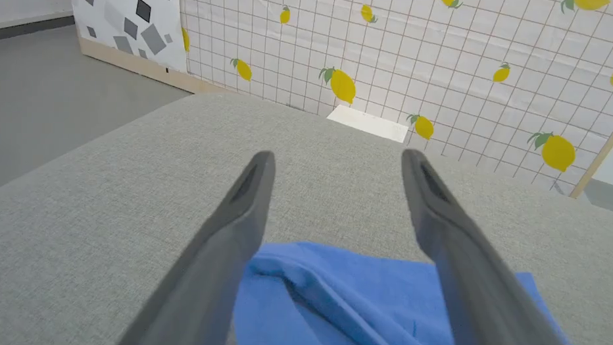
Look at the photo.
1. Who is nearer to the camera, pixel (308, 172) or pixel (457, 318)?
In the depth comparison of pixel (308, 172) and pixel (457, 318), the closer one is pixel (457, 318).
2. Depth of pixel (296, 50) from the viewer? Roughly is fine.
Looking through the camera, pixel (296, 50) is about 897 mm away.
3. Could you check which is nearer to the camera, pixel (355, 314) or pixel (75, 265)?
Pixel (355, 314) and pixel (75, 265) differ in depth, and the closer of them is pixel (355, 314).
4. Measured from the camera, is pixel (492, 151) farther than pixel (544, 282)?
Yep.
